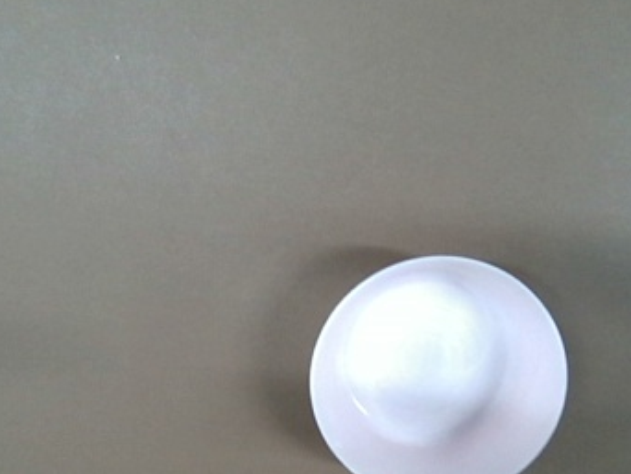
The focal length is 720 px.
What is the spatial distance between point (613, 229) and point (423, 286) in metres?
0.100

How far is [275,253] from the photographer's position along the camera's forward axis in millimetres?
371

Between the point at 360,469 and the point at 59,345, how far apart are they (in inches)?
6.78

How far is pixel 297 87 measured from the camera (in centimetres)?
36.5

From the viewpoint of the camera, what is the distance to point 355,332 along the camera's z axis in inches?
14.61

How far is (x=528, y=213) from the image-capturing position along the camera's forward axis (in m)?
0.370

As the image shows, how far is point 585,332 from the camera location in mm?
375

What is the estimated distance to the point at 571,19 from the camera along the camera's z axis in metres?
0.362

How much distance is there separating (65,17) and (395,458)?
27.7 cm

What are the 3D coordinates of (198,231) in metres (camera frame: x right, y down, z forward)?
(-0.061, -0.002, 0.370)

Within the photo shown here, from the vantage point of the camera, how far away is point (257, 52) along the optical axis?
1.193 feet

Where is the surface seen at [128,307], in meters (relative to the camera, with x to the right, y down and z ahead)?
(-0.099, 0.037, 0.373)

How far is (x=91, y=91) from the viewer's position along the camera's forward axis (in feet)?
1.197

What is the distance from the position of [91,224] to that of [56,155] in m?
0.038

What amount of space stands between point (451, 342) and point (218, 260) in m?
0.128

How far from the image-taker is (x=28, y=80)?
0.364 metres

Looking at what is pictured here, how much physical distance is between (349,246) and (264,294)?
51 millimetres

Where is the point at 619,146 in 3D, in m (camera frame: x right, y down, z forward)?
(0.150, -0.044, 0.367)
